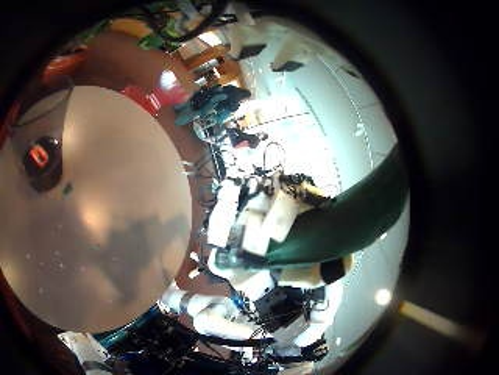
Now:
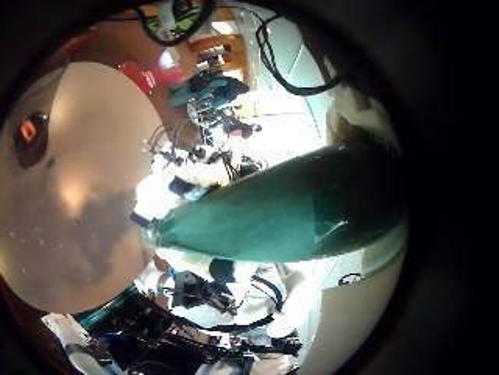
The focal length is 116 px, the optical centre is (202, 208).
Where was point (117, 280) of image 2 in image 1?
[141, 301]
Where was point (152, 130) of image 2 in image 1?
[165, 152]
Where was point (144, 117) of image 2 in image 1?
[156, 141]
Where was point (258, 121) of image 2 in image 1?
[262, 129]
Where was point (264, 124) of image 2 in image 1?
[269, 131]
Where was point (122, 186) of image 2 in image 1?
[144, 210]
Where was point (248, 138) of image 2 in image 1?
[256, 148]
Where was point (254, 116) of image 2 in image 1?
[258, 124]
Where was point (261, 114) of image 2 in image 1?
[263, 122]
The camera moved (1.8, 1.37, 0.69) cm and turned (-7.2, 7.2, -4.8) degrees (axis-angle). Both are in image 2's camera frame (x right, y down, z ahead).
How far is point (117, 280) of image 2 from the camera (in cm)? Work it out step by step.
In image 1: (141, 301)
Lens distortion: too large to triangulate
Depth ≈ 29.7 cm
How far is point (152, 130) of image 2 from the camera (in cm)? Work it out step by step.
In image 1: (165, 152)
Lens distortion: too large to triangulate
Depth ≈ 46.3 cm
